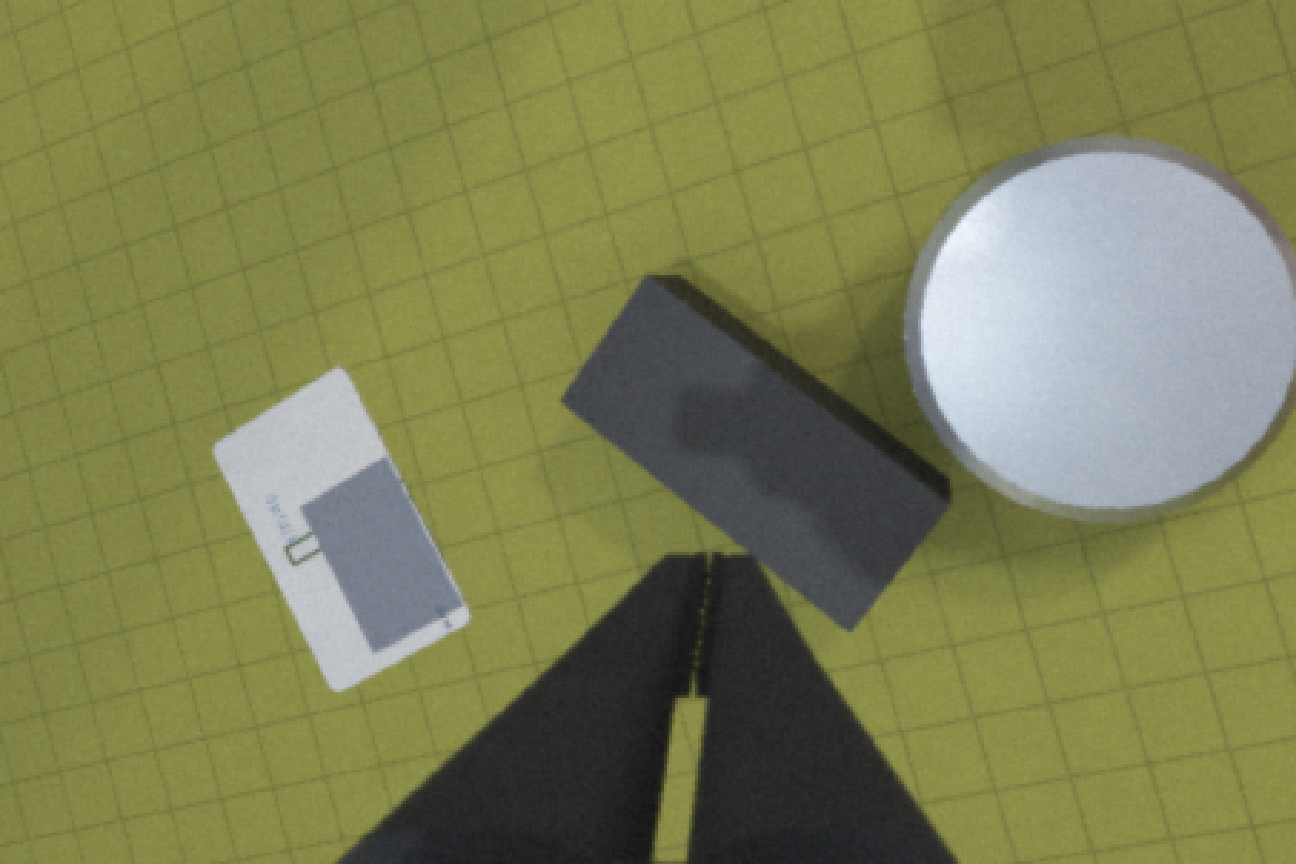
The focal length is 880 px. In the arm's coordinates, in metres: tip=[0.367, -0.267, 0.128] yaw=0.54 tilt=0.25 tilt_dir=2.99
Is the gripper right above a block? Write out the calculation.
Block: pixel (759, 447)
Spot straight below the gripper: (779, 479)
Error right in the picture ≈ -0.005 m
Error up in the picture ≈ 0.008 m
Picture right, in the arm's axes = (cos(yaw), sin(yaw)) = (cos(0.54), sin(0.54)) = (0.858, 0.514)
Picture up, in the arm's axes = (-sin(yaw), cos(yaw)) = (-0.514, 0.858)
Move = error right · picture right + error up · picture up = -0.005 · (0.858, 0.514) + 0.008 · (-0.514, 0.858) = (-0.008, 0.004) m
Goal = tip + move = (0.367, -0.267) + (-0.008, 0.004) = (0.359, -0.263) m
Length of the move = √((-0.008)² + 0.004²) = 0.009 m
Lined up (within 0.02 m)? 0.009 < 0.02, so yes
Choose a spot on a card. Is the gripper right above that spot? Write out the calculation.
Card: pixel (341, 530)
Spot straight below the gripper: (779, 479)
Error right in the picture ≈ -0.139 m
Error up in the picture ≈ -0.028 m
Picture right, in the arm's axes = (cos(yaw), sin(yaw)) = (cos(0.54), sin(0.54)) = (0.858, 0.514)
Picture up, in the arm's axes = (-sin(yaw), cos(yaw)) = (-0.514, 0.858)
Move = error right · picture right + error up · picture up = -0.139 · (0.858, 0.514) + (-0.028) · (-0.514, 0.858) = (-0.105, -0.095) m
Goal = tip + move = (0.367, -0.267) + (-0.105, -0.095) = (0.262, -0.362) m
Length of the move = √((-0.105)² + (-0.095)²) = 0.142 m
Lined up (within 0.02 m)? 0.142 ≥ 0.02, so no
